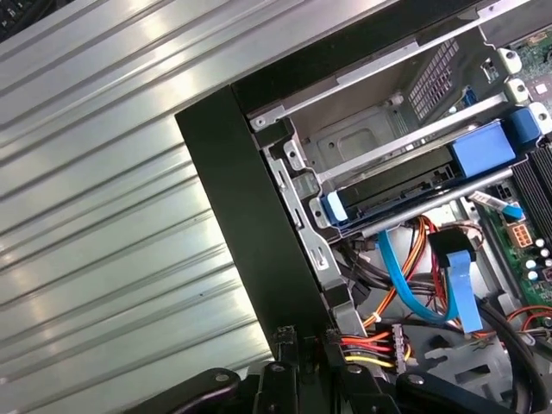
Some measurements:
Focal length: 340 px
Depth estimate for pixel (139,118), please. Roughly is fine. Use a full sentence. Measured from the camera, pixel (139,118) is 38 centimeters away.
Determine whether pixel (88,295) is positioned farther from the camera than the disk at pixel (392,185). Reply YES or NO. YES.
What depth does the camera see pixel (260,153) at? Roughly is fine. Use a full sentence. The distance between the lens and pixel (260,153) is 19 centimeters.
